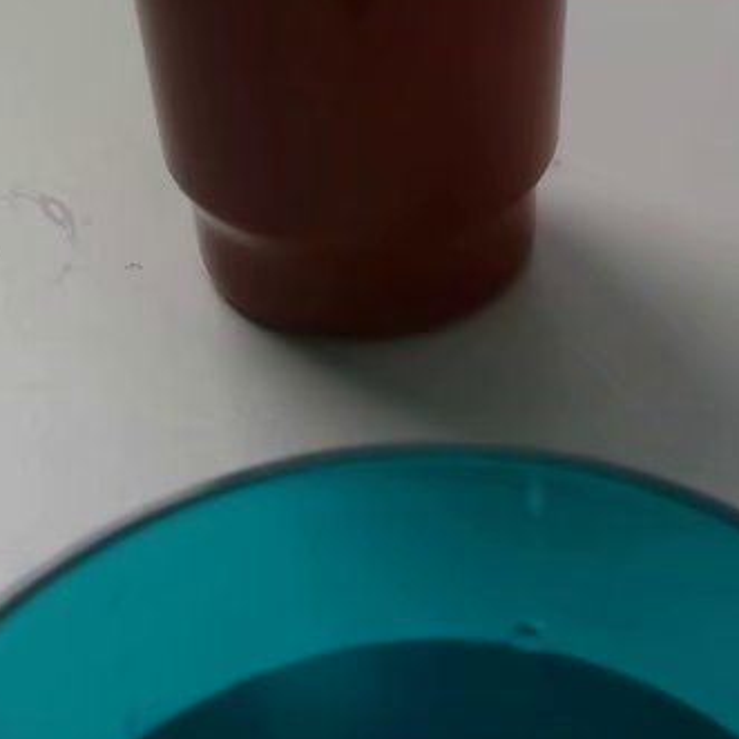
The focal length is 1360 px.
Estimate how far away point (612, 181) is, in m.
0.301
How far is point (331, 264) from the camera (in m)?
0.246
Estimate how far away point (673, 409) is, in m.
0.246
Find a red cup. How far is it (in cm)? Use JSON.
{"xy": [342, 54], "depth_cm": 21.3}
